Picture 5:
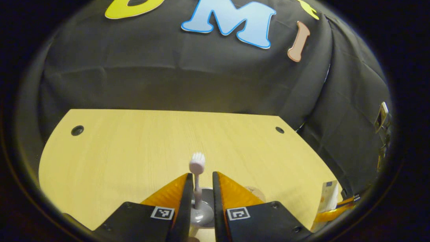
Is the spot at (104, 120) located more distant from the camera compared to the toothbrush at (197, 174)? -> Yes.
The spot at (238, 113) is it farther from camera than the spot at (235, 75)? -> Yes.
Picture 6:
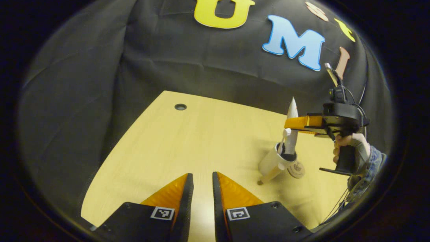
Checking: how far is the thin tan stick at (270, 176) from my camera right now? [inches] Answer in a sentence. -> The z-distance from the camera to the thin tan stick at (270, 176) is 11.0 inches.
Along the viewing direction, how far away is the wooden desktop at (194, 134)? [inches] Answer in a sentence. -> The range from the camera to the wooden desktop at (194, 134) is 16.5 inches.
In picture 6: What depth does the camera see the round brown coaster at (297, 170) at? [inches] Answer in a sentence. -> As far as I can tell, the round brown coaster at (297, 170) is 14.0 inches from the camera.
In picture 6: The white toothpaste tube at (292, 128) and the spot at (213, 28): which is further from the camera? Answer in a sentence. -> Ranking the white toothpaste tube at (292, 128) and the spot at (213, 28) by depth, the farther comes out as the spot at (213, 28).
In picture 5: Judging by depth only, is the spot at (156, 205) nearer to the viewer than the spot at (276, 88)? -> Yes.
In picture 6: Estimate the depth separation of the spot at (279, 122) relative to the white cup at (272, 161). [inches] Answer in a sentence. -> From the camera, the spot at (279, 122) is more distant than the white cup at (272, 161) by 12.4 inches.
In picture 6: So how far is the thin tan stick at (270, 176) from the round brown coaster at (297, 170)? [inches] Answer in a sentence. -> The Euclidean distance from the thin tan stick at (270, 176) to the round brown coaster at (297, 170) measures 7.2 inches.
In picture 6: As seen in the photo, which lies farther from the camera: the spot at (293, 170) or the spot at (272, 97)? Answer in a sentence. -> Comparing the spot at (272, 97) and the spot at (293, 170), the more distant object is the spot at (272, 97).
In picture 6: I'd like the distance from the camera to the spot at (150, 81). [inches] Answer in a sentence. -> The distance between the camera and the spot at (150, 81) comes out to 29.4 inches.
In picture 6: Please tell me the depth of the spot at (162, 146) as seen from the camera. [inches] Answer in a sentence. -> Seen from the camera, the spot at (162, 146) lies at a depth of 13.7 inches.
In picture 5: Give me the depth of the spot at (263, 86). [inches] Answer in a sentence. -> The z-distance from the camera to the spot at (263, 86) is 22.0 inches.
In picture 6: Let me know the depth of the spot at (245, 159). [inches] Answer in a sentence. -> Looking through the camera, the spot at (245, 159) is about 14.7 inches away.
